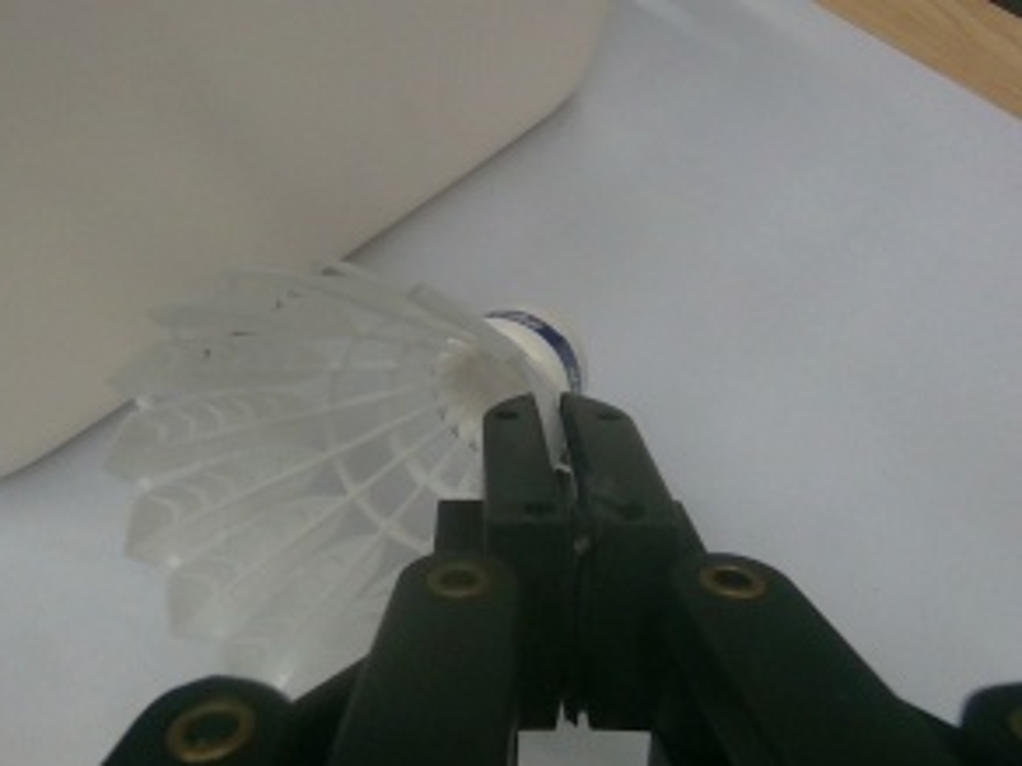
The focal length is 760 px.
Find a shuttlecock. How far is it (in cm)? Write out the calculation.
Position in the image: (299, 459)
Edge pixels: (170, 596), (417, 288)
Size in pixels = √((417 − 170)² + (596 − 288)²) = 395 px
True size ≈ 8.0 cm
Depth = focal length × true size / size in pixels = 760 × 8.0 / 395 = 15.4 cm
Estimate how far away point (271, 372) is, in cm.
15.6
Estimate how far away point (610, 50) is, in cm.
27.6
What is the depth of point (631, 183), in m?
0.247
